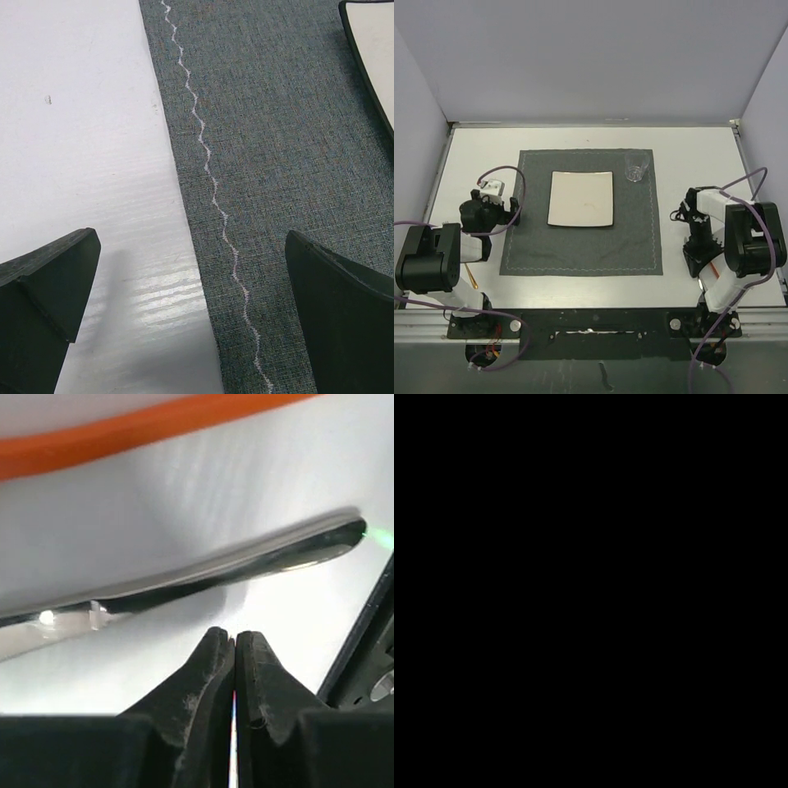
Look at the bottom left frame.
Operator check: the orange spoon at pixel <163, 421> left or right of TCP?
To grasp the orange spoon at pixel <163, 421>, the jaws have to slide left.
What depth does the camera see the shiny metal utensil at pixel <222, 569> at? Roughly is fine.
In camera coordinates, the shiny metal utensil at pixel <222, 569> has a depth of 14 centimetres.
